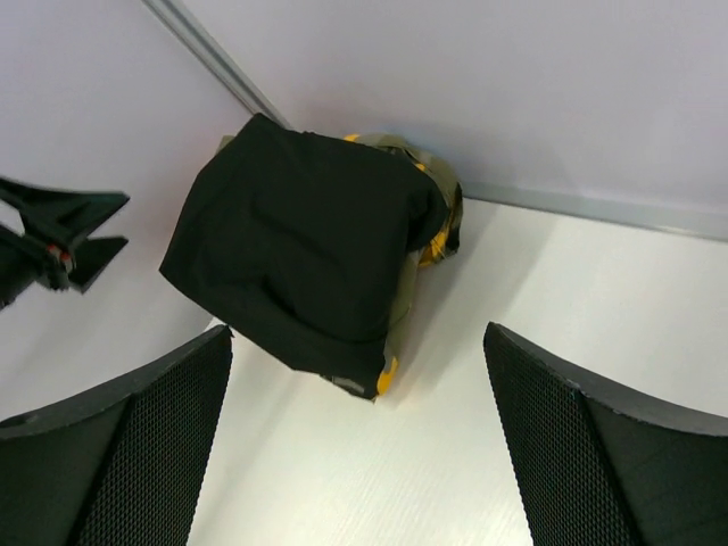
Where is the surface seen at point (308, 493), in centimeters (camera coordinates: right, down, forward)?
(-5.3, 22.0, 44.5)

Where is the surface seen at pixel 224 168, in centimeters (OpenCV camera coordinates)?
(-16.6, -12.8, 53.8)

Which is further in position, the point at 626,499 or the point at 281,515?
the point at 281,515

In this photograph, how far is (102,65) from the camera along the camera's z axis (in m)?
0.58

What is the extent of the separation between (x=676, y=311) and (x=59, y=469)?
40.5 centimetres

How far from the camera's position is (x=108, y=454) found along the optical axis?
0.08 meters

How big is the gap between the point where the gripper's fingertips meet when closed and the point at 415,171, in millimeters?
270

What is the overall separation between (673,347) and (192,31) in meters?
0.68

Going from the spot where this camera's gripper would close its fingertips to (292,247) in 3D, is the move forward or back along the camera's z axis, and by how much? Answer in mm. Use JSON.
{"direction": "forward", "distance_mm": 270}

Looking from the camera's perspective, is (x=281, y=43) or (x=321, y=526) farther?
(x=281, y=43)

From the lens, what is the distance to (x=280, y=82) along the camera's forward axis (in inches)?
24.57

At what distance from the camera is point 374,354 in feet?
1.29

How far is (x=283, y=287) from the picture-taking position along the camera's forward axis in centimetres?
41.3

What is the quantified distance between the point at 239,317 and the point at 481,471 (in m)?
0.26

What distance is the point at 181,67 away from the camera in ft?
2.10

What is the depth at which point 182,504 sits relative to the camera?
108 millimetres

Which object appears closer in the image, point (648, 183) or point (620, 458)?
point (620, 458)

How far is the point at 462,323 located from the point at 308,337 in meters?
0.16

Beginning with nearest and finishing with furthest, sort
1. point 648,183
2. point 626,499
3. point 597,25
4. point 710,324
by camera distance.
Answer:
1. point 626,499
2. point 597,25
3. point 710,324
4. point 648,183

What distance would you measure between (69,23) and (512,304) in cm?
62.1

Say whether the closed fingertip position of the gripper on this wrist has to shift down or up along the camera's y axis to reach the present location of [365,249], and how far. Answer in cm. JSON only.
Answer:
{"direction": "up", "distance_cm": 4.2}

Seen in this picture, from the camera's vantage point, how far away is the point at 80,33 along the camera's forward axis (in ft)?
1.82

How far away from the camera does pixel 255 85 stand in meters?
0.68

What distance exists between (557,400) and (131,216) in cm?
68.3

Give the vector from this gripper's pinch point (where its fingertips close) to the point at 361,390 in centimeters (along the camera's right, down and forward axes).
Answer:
(0.1, 9.0, 27.3)

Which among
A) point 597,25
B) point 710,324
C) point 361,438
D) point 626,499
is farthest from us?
point 361,438

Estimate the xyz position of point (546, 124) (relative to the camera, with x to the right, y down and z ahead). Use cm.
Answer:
(16.5, -13.3, 39.4)
